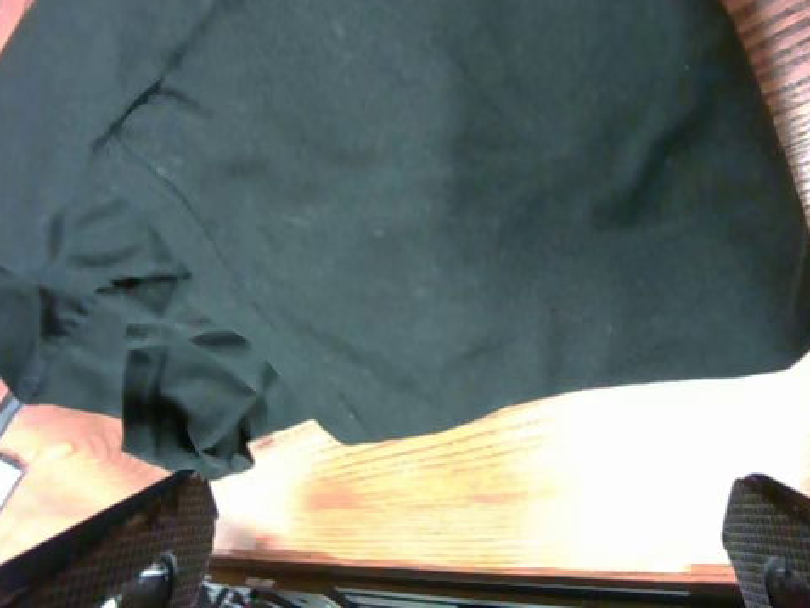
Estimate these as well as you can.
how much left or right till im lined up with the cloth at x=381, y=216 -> left by 0.031 m
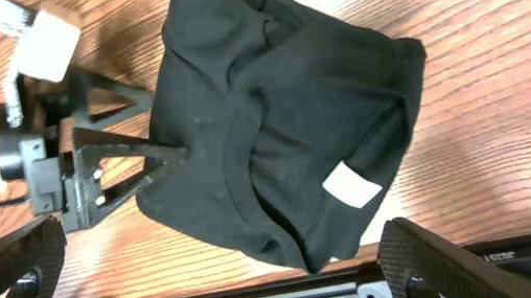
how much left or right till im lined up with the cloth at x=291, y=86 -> right by 0.051 m
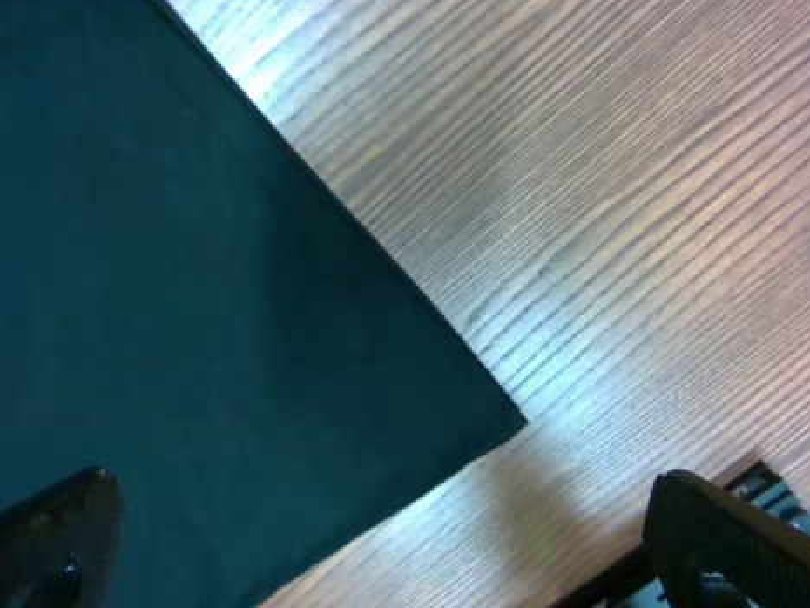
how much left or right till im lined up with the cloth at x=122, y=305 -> left by 0.132 m
